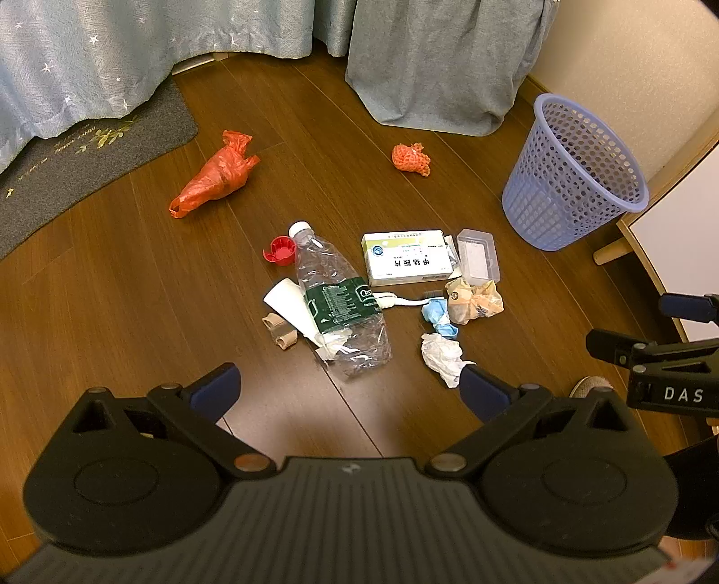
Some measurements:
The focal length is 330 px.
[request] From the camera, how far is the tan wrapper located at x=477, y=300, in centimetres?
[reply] 44
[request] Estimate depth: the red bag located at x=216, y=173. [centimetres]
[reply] 44
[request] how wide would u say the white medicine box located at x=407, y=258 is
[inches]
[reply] 3
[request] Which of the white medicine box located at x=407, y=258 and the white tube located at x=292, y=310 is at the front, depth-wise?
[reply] white tube
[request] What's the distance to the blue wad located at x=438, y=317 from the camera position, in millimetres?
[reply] 440
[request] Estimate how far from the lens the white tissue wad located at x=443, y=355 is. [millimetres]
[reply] 411
